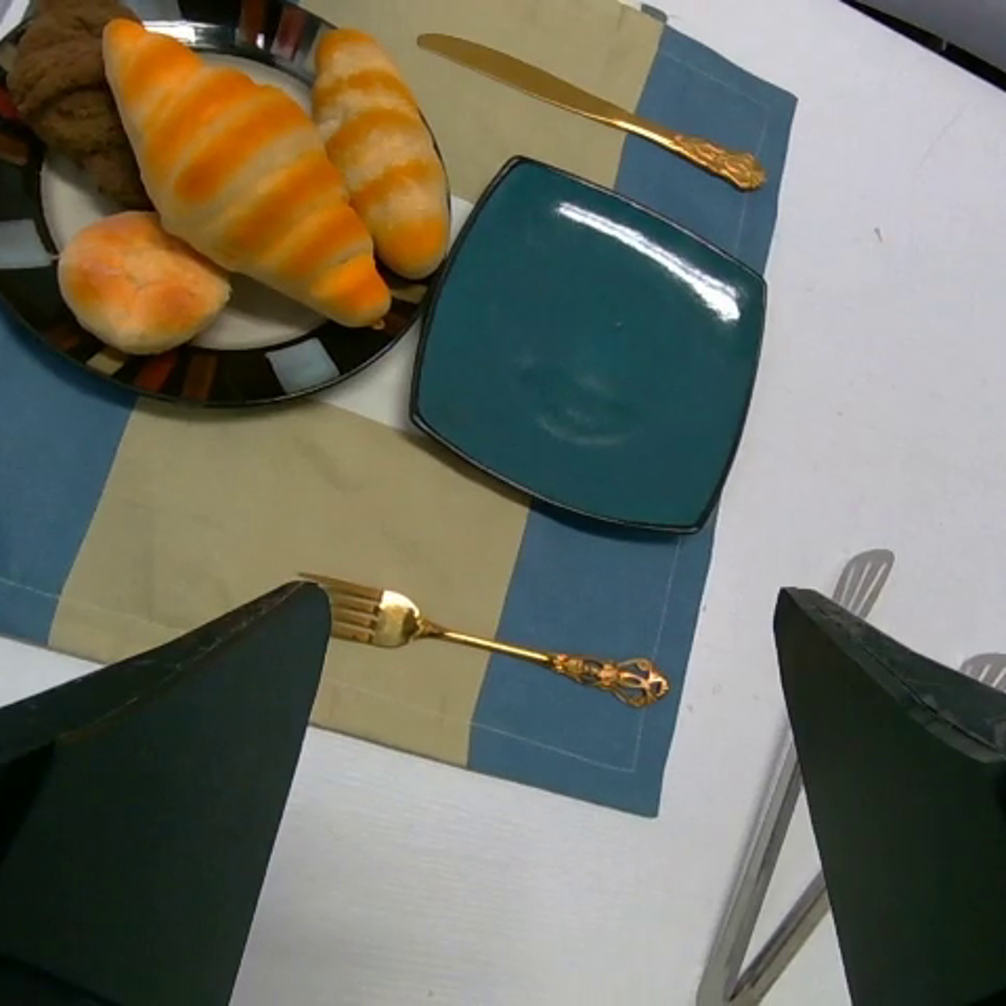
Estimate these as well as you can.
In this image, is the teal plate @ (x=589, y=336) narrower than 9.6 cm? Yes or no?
no
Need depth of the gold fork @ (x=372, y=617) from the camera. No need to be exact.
41 cm
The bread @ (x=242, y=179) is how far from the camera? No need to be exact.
34 cm
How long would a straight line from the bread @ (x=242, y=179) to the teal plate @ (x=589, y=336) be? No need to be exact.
19 cm
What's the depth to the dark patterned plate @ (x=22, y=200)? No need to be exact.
38 cm
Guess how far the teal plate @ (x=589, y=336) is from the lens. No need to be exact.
45 cm
